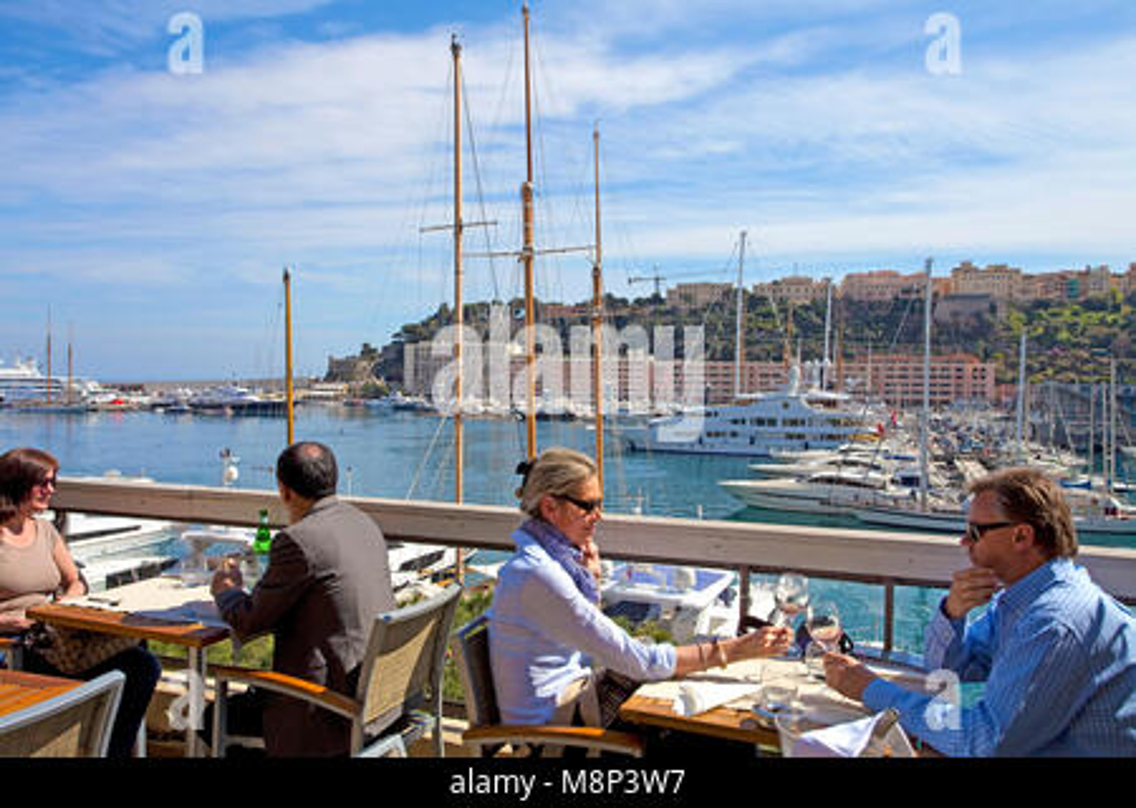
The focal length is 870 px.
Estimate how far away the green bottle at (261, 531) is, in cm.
364.0
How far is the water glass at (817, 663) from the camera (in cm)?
238.5
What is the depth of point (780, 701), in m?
2.068
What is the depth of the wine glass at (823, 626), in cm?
243.8
